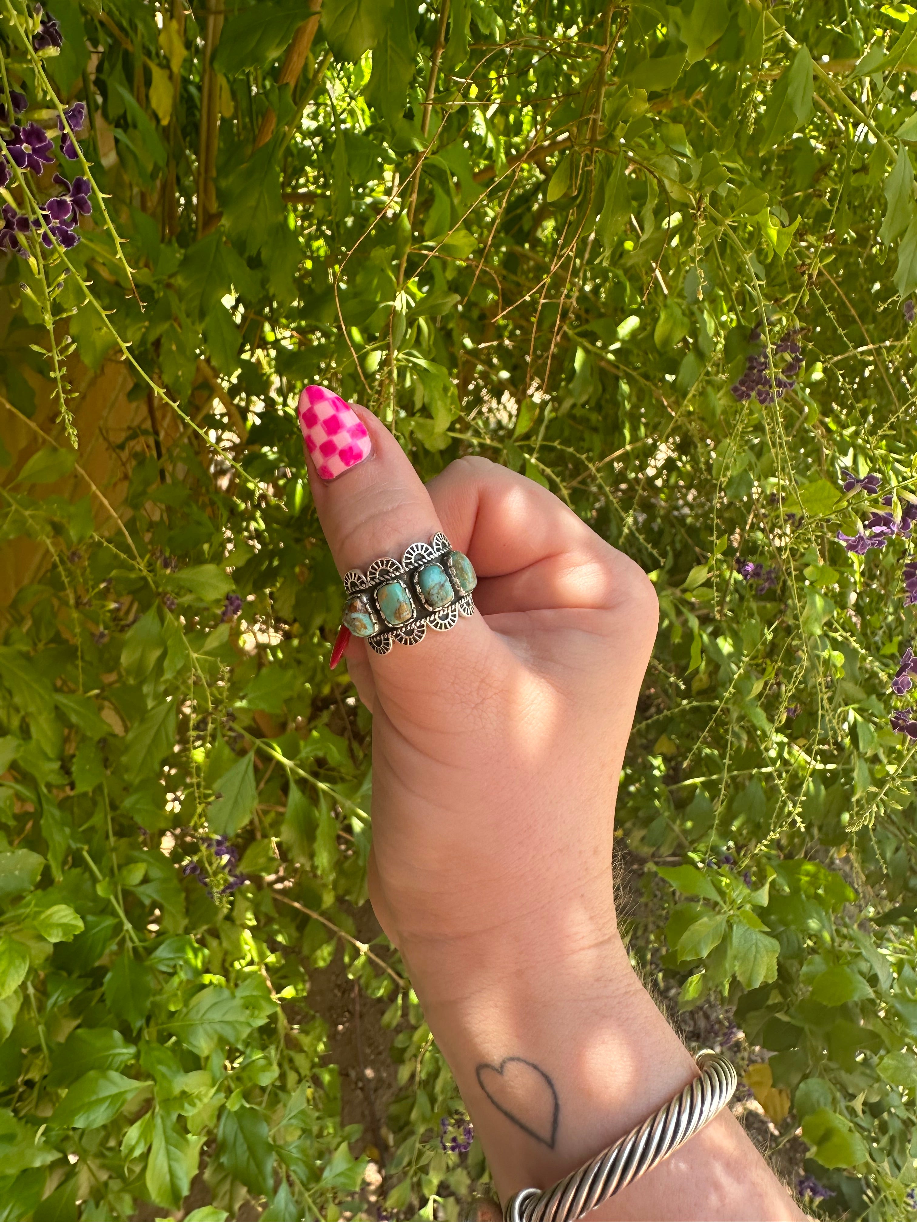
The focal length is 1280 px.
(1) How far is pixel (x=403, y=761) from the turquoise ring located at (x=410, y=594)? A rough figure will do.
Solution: roughly 3 cm
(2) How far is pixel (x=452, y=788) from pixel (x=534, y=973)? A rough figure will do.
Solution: roughly 4 cm
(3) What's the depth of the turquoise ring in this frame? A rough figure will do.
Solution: roughly 21 cm
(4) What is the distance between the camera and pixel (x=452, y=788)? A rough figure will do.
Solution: roughly 22 cm
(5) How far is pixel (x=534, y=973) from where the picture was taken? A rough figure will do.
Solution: roughly 23 cm
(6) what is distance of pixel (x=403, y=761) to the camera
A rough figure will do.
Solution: roughly 22 cm
